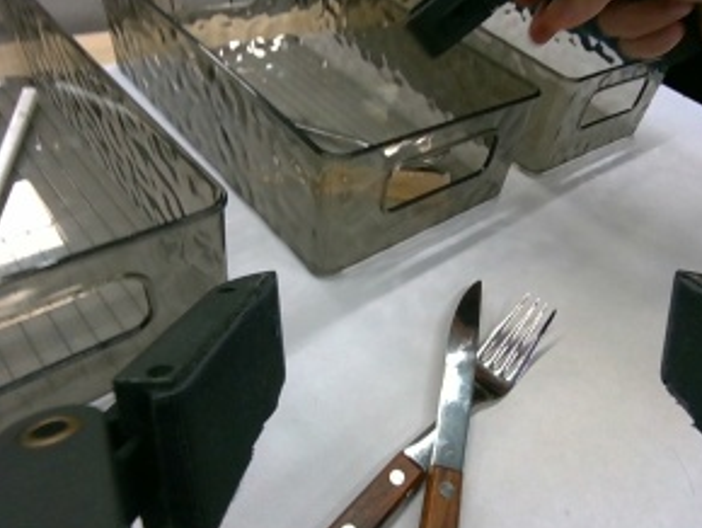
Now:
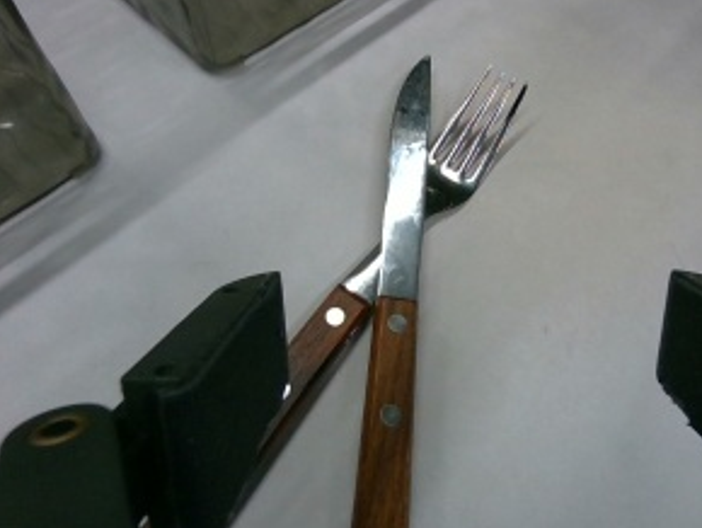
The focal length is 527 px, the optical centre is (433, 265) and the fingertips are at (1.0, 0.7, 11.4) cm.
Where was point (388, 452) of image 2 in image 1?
out of view
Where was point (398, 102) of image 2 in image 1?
[458, 310]
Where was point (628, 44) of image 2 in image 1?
[635, 285]
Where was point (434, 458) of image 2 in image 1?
out of view
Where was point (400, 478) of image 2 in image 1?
out of view
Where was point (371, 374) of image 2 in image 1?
out of view
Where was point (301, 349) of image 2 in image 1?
[368, 502]
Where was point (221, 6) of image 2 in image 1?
[334, 231]
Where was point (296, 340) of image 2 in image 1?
[364, 493]
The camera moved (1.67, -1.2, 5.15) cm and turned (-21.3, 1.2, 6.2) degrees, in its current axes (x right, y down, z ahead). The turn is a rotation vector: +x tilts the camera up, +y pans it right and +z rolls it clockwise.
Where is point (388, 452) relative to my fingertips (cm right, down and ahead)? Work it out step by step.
Same point in image 1: out of view, so can't triangulate
Depth by eye ~ 14.7 cm
Right of the camera = (x - centre x) * depth / focal length = (388 - 433) * 14.7 / 527 = -1.3 cm
Down from the camera = (y - centre y) * depth / focal length = (452 - 265) * 14.7 / 527 = 5.2 cm
Offset = (right, down, depth) - fingertips = (-1.3, 5.2, 14.7) - (1.0, 0.7, 11.4) = (-2.3, 4.5, 3.3) cm
Between the fingers? no
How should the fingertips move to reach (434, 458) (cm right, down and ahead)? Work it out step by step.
Same point in image 1: out of view, so can't triangulate
Depth by eye ~ 15.8 cm
Right of the camera = (x - centre x) * depth / focal length = (434 - 433) * 15.8 / 527 = 0.0 cm
Down from the camera = (y - centre y) * depth / focal length = (458 - 265) * 15.8 / 527 = 5.8 cm
Offset = (right, down, depth) - fingertips = (0.0, 5.8, 15.8) - (1.0, 0.7, 11.4) = (-1.0, 5.1, 4.4) cm
Between the fingers? no
